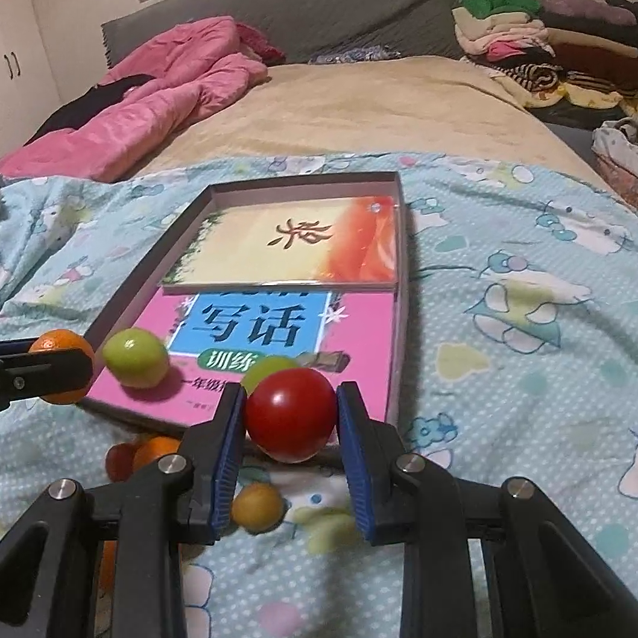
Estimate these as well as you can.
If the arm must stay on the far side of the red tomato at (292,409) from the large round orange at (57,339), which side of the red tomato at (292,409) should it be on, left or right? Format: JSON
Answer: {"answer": "right"}
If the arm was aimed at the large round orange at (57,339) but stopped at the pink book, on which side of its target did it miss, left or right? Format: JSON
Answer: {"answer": "right"}
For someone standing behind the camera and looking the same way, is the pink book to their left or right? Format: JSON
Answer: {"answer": "left"}
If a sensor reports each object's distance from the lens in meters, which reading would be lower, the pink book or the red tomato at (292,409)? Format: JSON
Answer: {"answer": "the red tomato"}
